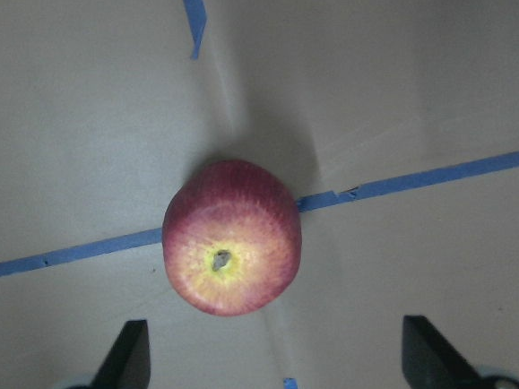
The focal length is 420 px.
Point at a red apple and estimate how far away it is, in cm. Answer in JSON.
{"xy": [231, 224], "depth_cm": 19.2}
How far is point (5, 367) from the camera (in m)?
0.303
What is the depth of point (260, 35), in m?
0.219
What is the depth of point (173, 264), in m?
0.199
